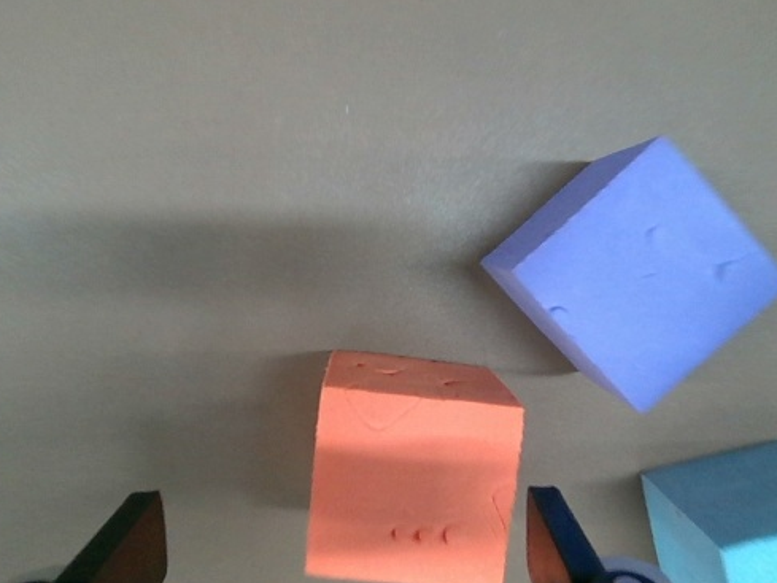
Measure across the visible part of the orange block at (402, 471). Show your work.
Actual size ≈ 5.9 cm
Opposite edges: (314, 461), (515, 484)
Size in the image = √((515 - 314)² + (484 - 461)²) = 202 px
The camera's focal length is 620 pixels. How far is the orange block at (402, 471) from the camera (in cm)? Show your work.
Depth = focal length × actual size / size in the image = 620 × 5.9 / 202 = 18.1 cm
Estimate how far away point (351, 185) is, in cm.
22.9
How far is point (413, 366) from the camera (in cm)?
21.6
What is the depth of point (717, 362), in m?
0.235
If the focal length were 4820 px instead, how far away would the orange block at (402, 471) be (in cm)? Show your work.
Depth = focal length × actual size / size in the image = 4820 × 5.9 / 202 = 140.8 cm
